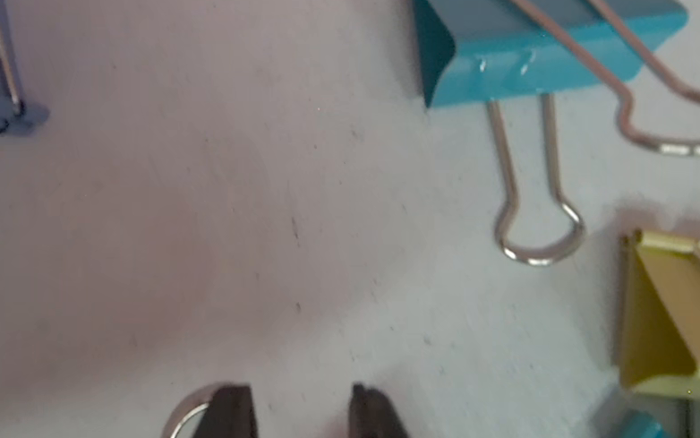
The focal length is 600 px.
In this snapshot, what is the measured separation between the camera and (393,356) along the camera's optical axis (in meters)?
0.144

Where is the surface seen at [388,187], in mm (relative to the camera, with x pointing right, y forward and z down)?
(8, 141, -8)

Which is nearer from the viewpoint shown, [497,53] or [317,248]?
[497,53]

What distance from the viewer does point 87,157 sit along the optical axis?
126 mm

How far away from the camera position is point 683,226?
0.158 m

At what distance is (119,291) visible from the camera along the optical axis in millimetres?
130

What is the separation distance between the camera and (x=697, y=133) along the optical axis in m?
0.157

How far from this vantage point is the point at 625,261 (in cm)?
15.5

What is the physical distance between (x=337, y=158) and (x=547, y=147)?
0.051 m

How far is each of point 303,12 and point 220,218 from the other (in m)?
0.048

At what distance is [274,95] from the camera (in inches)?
5.26

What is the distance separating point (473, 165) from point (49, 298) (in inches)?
3.85

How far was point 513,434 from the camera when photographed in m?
0.152

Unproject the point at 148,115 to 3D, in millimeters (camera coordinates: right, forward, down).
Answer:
(-45, 128, -21)

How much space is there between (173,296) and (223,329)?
0.042 ft

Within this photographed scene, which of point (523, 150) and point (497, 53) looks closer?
point (497, 53)

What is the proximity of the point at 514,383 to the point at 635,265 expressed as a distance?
1.49 inches

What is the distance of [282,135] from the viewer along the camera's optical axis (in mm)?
135

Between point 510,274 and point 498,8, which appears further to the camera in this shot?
point 510,274

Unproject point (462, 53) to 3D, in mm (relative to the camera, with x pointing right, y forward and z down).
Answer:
(22, 116, -31)

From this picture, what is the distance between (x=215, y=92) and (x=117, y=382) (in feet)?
0.199
